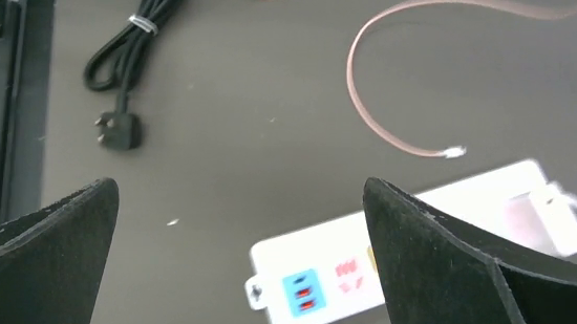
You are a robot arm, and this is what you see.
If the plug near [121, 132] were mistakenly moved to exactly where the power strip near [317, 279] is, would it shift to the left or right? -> Right
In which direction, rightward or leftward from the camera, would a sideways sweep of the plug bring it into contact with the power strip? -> Rightward
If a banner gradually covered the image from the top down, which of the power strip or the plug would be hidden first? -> The plug
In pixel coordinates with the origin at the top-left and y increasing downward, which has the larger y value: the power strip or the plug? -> The power strip
